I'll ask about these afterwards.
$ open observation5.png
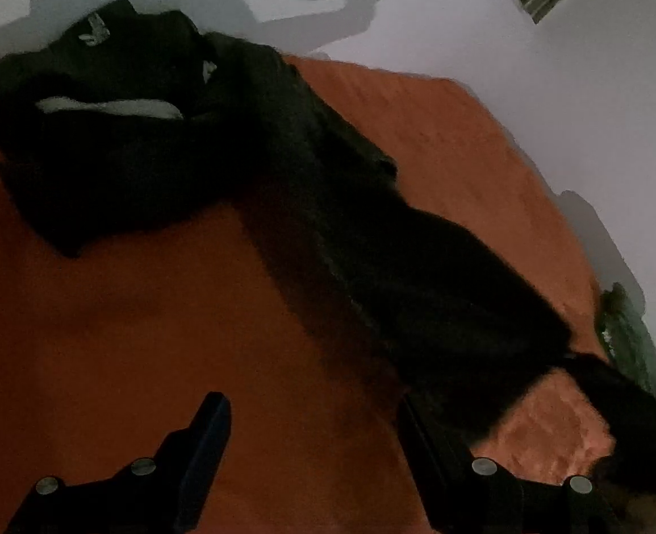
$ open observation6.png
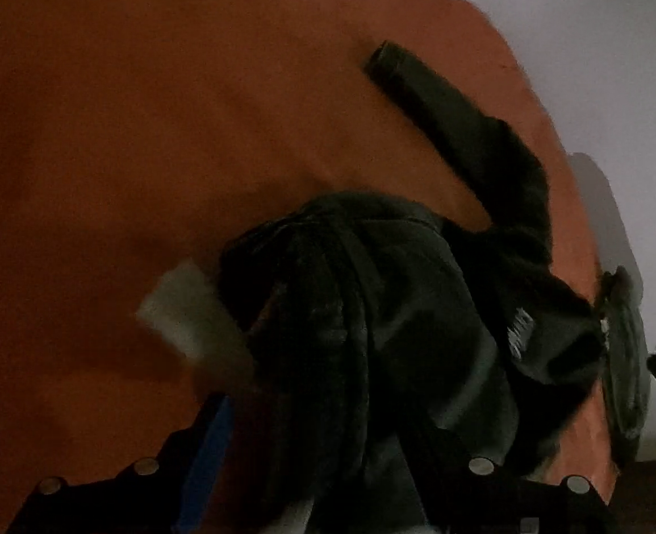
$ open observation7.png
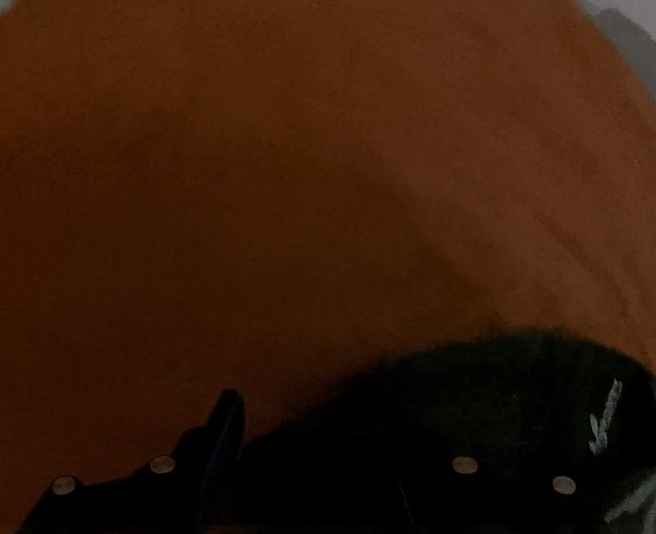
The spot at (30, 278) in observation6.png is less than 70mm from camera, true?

no

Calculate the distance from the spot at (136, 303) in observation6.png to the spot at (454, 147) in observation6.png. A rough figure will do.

approximately 313mm

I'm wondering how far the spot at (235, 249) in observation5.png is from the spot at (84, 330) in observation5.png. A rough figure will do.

approximately 161mm

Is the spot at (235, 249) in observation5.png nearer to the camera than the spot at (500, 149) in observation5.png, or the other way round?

the spot at (235, 249) in observation5.png

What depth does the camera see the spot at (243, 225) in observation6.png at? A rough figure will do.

approximately 178mm

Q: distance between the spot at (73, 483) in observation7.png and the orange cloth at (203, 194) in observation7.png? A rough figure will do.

approximately 135mm

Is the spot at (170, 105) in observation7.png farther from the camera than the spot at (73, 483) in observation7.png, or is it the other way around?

the spot at (170, 105) in observation7.png

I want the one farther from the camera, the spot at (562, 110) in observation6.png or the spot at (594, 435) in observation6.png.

the spot at (562, 110) in observation6.png

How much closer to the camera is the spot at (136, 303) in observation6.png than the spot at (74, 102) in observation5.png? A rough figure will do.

81mm

